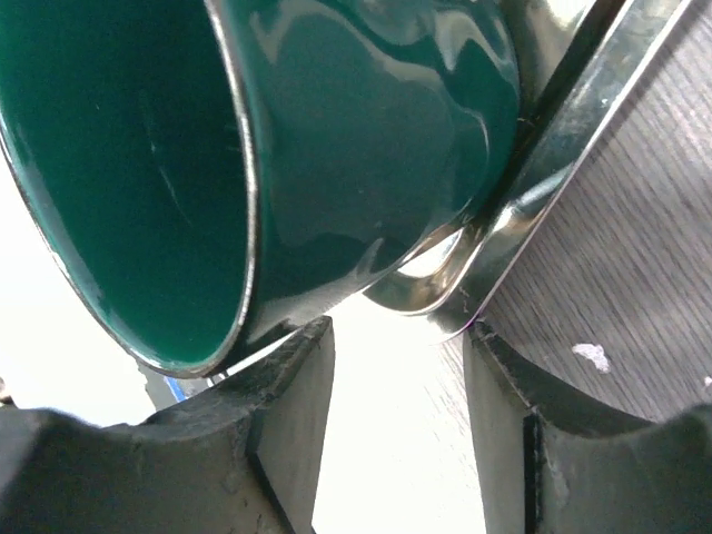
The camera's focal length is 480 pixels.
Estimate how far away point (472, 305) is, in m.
0.137
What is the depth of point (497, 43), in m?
0.096
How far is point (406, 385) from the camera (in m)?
0.177
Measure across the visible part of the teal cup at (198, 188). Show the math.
True size ≈ 9.8 cm
Edges: (19, 188), (494, 188)
Size in the image = 494 - 19 = 475 px
